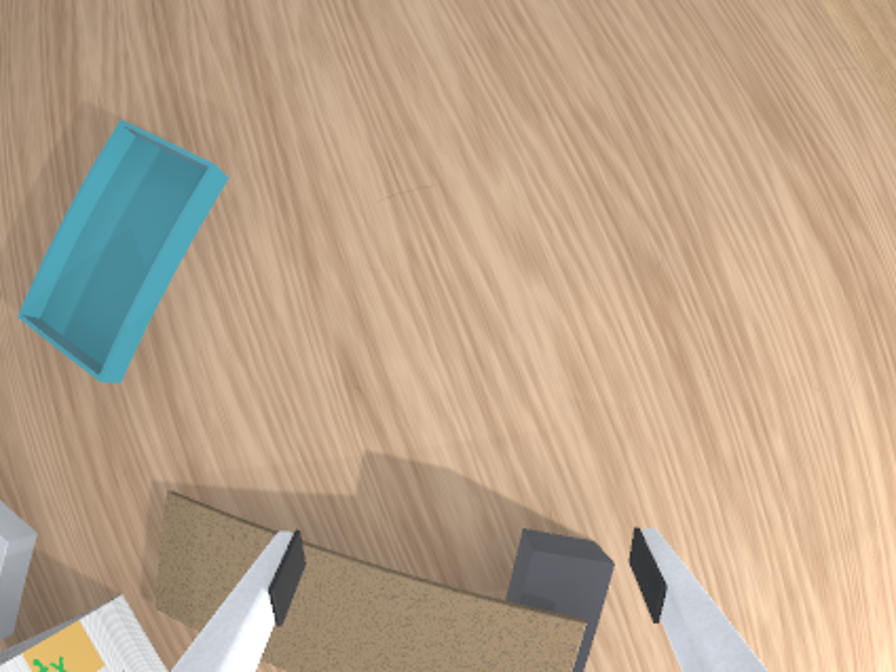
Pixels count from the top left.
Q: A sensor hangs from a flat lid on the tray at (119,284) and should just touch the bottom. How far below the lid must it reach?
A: roughly 0.015 m
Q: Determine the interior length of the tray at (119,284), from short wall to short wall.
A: roughly 0.108 m
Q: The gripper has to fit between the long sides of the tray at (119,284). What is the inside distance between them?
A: roughly 0.063 m
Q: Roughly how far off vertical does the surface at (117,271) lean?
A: roughly 90°
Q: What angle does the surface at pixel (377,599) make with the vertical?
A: roughly 78°
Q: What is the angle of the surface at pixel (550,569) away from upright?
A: roughly 90°
